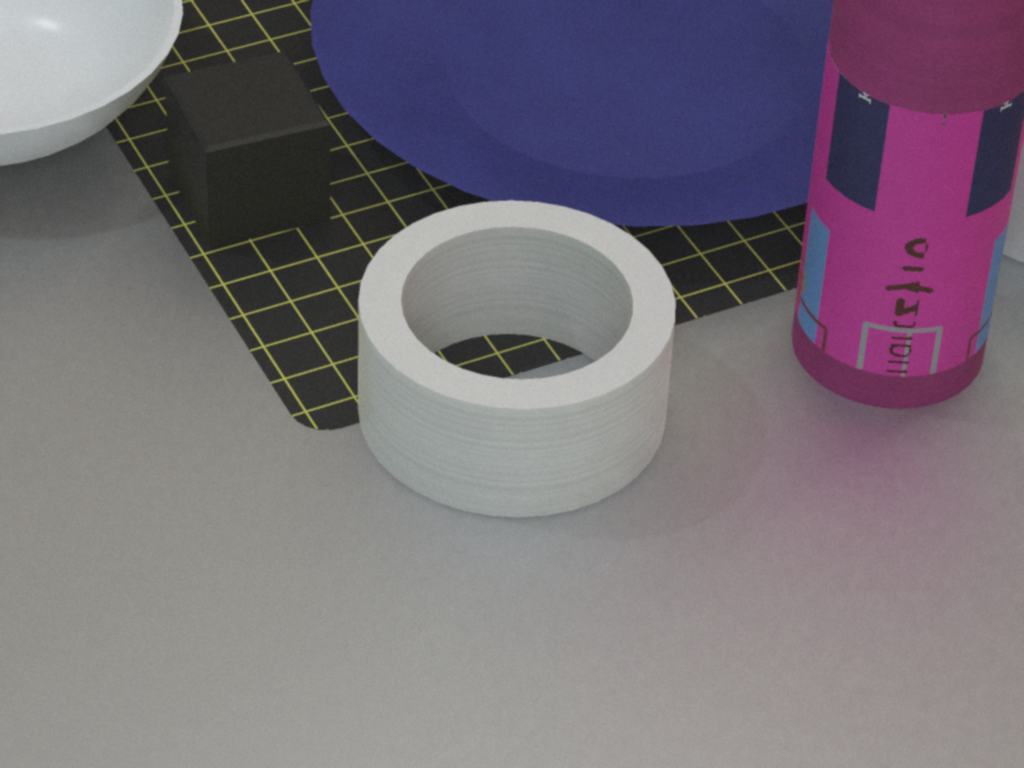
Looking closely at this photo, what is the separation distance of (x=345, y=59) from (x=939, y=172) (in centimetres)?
26.6

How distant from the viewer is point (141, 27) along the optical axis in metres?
1.19

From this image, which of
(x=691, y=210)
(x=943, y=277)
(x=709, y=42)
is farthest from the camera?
(x=709, y=42)

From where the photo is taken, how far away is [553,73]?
120.8 centimetres

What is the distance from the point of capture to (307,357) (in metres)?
1.09

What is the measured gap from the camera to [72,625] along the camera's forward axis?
3.269 feet

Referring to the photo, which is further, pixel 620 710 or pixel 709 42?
pixel 709 42

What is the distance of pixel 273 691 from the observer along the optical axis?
97.9 centimetres

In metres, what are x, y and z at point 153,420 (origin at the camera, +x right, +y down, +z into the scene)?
(-0.120, 0.012, 1.066)

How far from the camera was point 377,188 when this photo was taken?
3.807 feet

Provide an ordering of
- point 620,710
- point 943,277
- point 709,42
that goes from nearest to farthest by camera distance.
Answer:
point 620,710 < point 943,277 < point 709,42

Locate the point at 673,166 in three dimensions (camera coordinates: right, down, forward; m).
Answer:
(0.059, -0.080, 1.169)

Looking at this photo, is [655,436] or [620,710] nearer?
[620,710]

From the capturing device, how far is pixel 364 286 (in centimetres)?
104.6

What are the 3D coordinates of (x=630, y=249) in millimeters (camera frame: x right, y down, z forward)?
(40, -45, 1065)

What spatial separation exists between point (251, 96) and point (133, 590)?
0.20 m

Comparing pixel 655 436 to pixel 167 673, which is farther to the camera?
pixel 655 436

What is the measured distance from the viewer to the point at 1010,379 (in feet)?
3.60

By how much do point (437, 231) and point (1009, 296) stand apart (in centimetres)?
21.1

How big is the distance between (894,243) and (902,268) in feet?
0.03

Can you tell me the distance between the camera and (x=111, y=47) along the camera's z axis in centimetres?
119.8

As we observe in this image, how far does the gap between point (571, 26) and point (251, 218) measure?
0.17m

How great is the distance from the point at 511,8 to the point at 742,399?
9.04 inches
